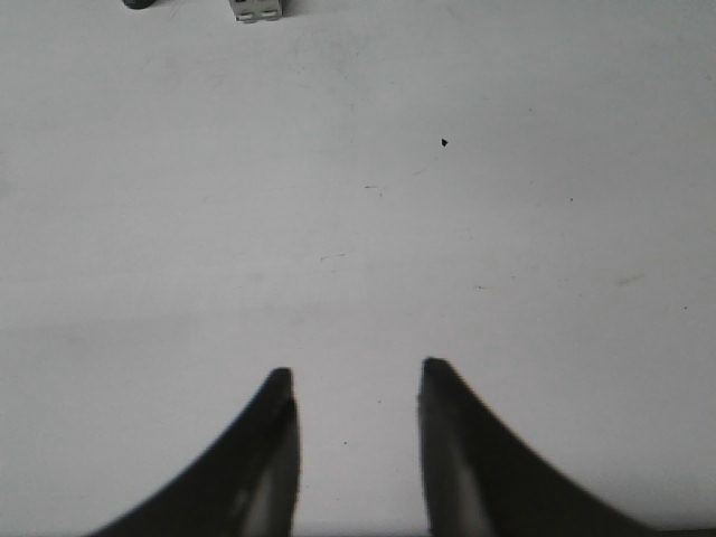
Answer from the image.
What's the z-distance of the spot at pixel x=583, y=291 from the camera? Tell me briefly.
0.314m.

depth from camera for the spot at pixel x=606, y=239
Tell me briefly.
I'd estimate 0.324m.

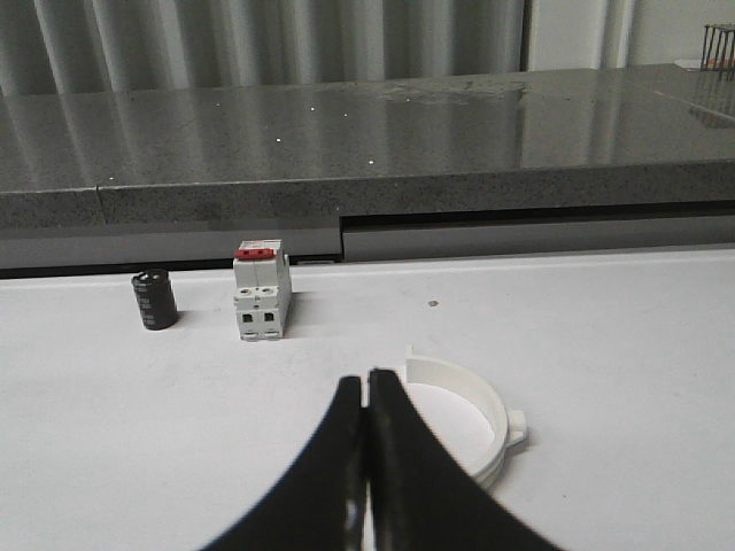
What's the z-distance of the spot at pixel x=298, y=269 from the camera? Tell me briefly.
0.590m.

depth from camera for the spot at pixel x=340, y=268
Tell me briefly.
I'd estimate 0.587m.

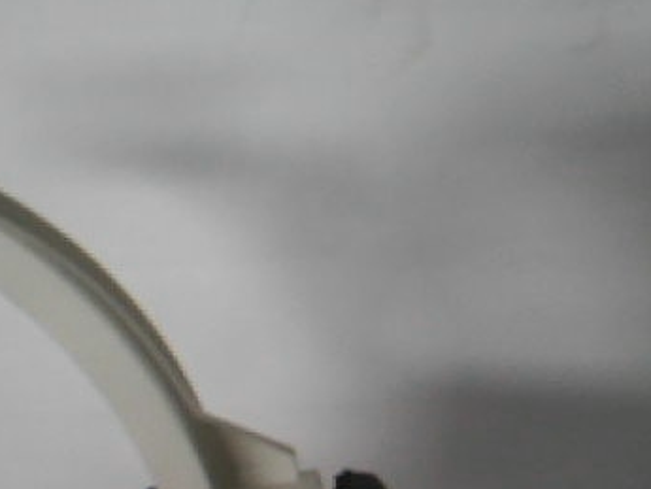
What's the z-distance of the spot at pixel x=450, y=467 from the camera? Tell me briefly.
0.180m.

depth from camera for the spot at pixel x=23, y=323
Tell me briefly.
I'd estimate 0.193m.

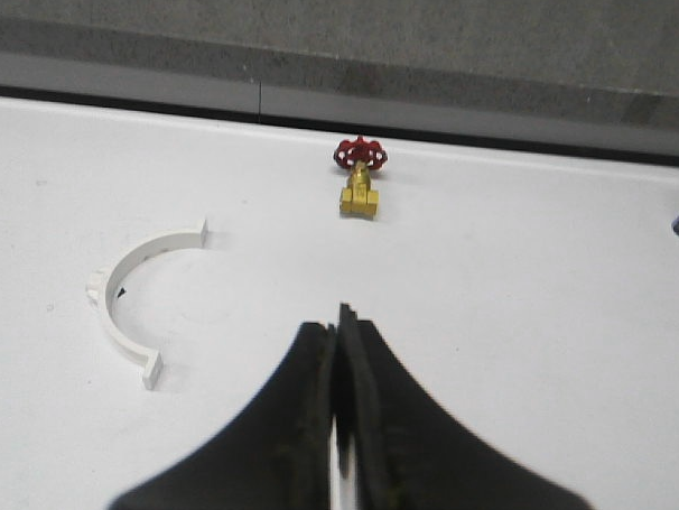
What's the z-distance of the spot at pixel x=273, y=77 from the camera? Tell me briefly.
0.537m.

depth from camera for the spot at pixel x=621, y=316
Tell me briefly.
I'd estimate 0.477m.

